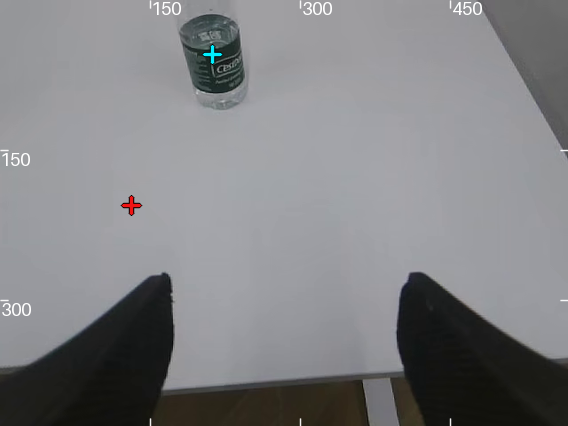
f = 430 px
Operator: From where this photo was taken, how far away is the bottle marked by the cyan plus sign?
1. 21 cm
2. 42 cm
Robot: 2
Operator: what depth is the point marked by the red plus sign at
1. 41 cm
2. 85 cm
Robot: 1
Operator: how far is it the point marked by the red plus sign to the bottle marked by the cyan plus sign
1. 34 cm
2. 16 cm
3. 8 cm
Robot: 2
